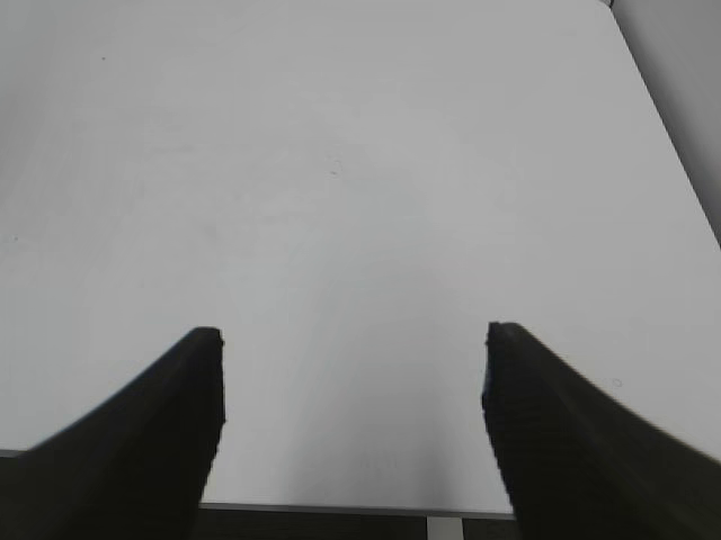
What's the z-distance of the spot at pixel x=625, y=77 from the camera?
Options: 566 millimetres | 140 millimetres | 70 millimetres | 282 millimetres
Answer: 566 millimetres
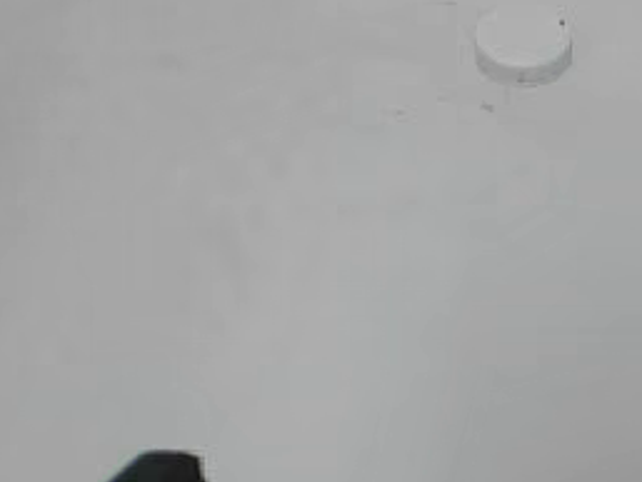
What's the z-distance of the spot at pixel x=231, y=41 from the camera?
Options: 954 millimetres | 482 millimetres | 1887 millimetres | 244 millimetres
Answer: 482 millimetres
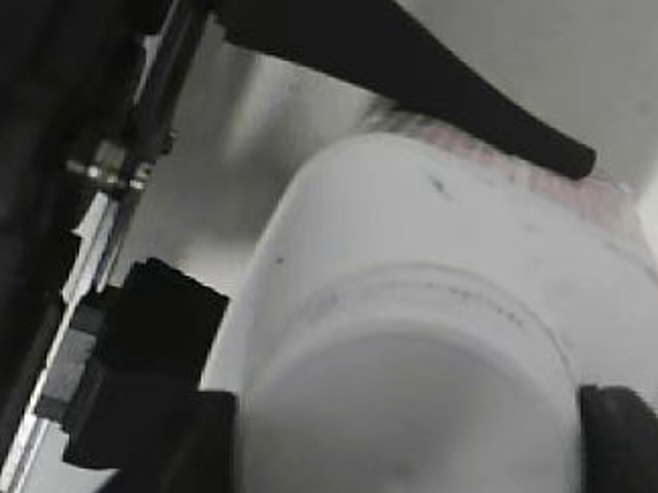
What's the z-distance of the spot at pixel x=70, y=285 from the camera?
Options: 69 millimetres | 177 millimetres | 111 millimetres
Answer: 177 millimetres
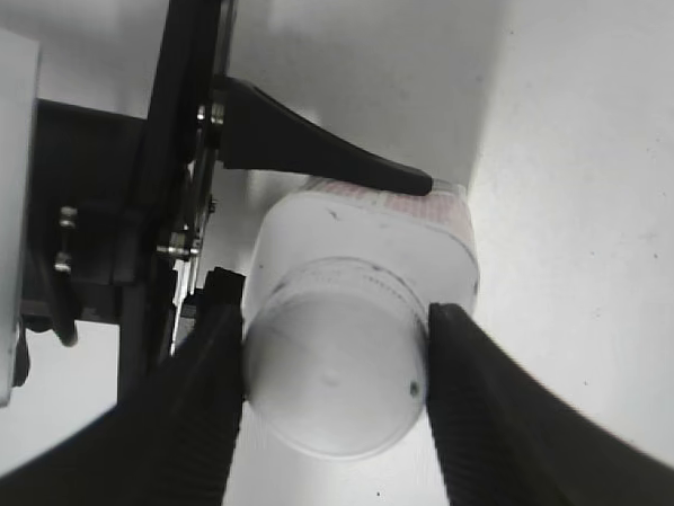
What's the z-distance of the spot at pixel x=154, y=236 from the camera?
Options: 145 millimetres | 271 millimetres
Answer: 145 millimetres
